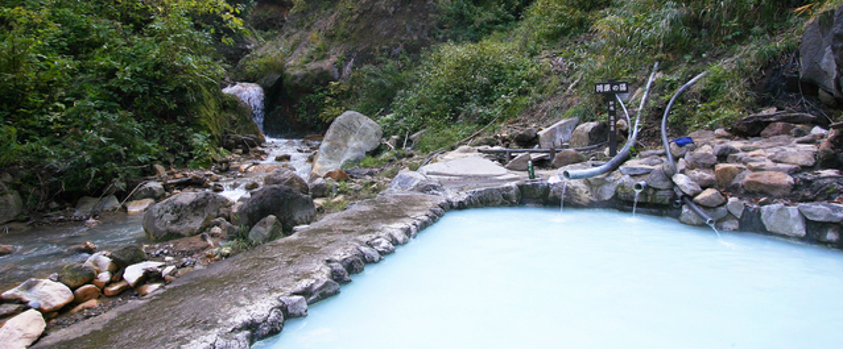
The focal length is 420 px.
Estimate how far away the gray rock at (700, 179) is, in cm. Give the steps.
Endpoints: (685, 175), (713, 173)
True size ≈ 24.7 cm
Size in pixels = √((713 − 685)² + (175 − 173)²) = 28 px
Distance from the camera = focal length × true size ÷ size in pixels = 420 × 24.7 ÷ 28 = 370.5 cm
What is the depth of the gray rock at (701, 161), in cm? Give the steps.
Endpoints: (685, 160), (717, 160)
True size ≈ 30.7 cm
Size in pixels = 717 − 685 = 32 px
Distance from the camera = focal length × true size ÷ size in pixels = 420 × 30.7 ÷ 32 = 402.9 cm
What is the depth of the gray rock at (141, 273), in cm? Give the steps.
Endpoints: (127, 284), (164, 262)
True size ≈ 29.8 cm
Size in pixels = √((164 − 127)² + (284 − 262)²) = 43 px
Distance from the camera = focal length × true size ÷ size in pixels = 420 × 29.8 ÷ 43 = 291.1 cm
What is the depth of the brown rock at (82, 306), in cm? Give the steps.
Endpoints: (68, 311), (99, 303)
True size ≈ 19.4 cm
Size in pixels = √((99 − 68)² + (311 − 303)²) = 32 px
Distance from the camera = focal length × true size ÷ size in pixels = 420 × 19.4 ÷ 32 = 254.6 cm
